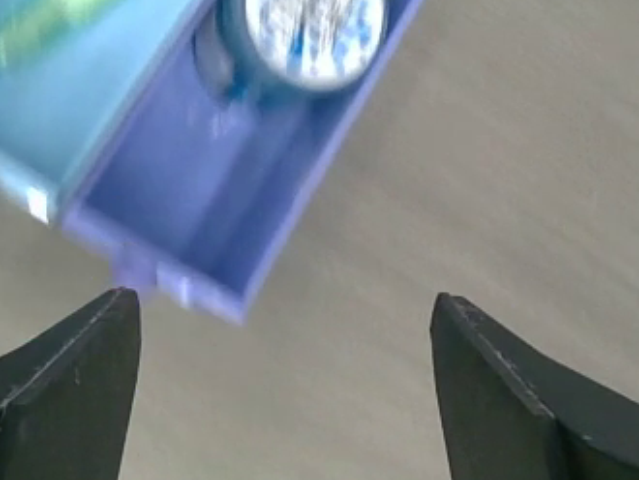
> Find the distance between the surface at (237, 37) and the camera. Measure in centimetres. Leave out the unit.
28.9
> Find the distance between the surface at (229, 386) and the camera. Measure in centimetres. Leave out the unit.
35.1
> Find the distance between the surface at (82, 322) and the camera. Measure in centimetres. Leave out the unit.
12.0
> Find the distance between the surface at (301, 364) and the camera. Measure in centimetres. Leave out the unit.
36.3
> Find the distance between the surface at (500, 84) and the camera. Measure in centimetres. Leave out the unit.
40.7
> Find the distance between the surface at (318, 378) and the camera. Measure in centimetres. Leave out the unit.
36.6
